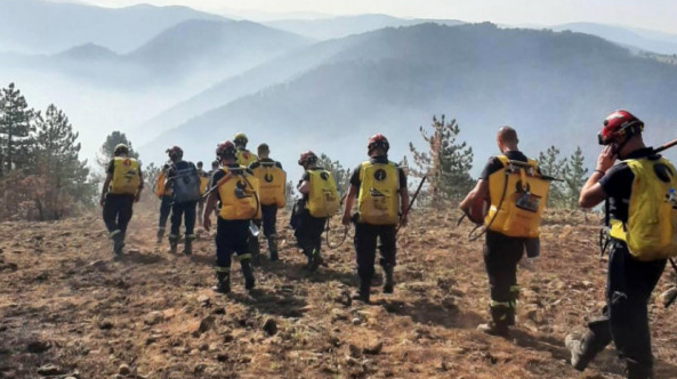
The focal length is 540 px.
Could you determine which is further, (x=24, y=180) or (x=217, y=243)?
(x=24, y=180)

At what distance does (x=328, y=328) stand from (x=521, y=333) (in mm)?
2157

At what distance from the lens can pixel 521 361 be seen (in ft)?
16.8

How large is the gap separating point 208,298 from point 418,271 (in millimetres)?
3544

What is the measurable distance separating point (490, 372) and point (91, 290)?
630 cm

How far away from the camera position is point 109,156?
181 feet

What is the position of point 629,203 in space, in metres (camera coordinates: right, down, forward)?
(2.20, 0.11, 4.11)

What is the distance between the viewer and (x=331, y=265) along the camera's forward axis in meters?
10.0

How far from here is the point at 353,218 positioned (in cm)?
739

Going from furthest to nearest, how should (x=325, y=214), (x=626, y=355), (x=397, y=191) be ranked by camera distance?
(x=325, y=214), (x=397, y=191), (x=626, y=355)

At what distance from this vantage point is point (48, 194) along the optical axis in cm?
3871

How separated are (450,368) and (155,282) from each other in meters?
5.63

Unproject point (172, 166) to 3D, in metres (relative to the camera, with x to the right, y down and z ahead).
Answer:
(-3.50, -0.49, 11.31)

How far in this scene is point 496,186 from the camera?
570 centimetres

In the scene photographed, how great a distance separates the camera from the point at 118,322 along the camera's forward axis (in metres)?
6.60

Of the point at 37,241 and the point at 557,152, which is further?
the point at 557,152

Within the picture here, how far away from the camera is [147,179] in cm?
6245

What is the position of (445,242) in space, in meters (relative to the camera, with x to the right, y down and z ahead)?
(2.30, 1.14, 11.58)

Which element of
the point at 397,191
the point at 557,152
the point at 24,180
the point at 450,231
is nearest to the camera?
the point at 397,191

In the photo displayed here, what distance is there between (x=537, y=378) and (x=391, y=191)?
3161 millimetres

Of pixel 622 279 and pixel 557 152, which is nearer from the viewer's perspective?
pixel 622 279

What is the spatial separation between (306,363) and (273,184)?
5.60 meters

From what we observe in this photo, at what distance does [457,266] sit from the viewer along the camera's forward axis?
373 inches
